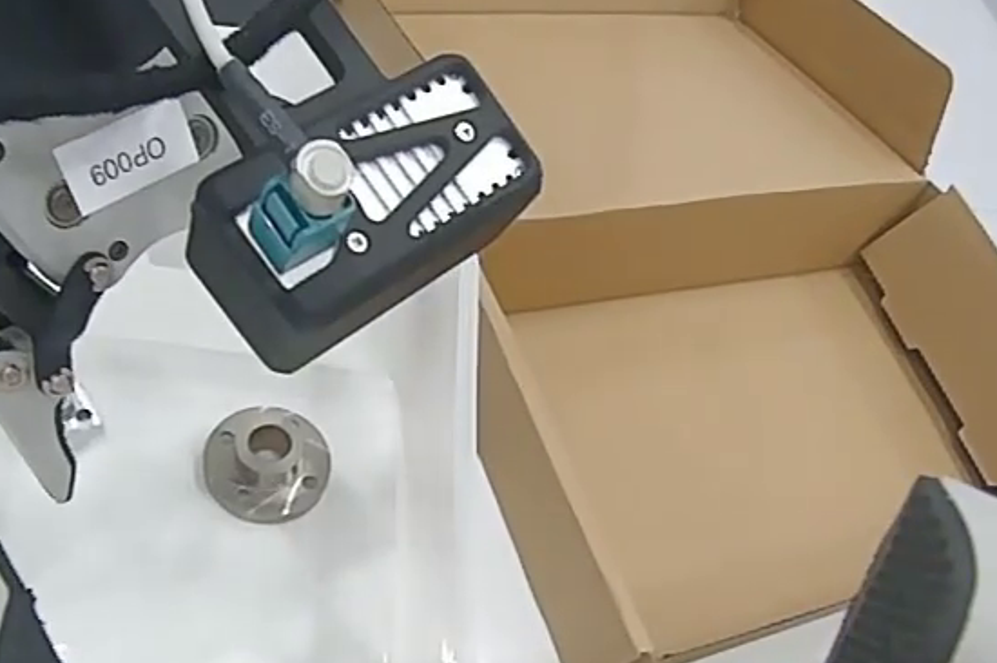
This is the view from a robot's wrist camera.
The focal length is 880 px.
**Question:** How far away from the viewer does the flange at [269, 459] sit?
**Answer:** Estimated at 37.8 centimetres.

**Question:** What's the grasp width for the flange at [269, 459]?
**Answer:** Best guess: 5.4 centimetres.

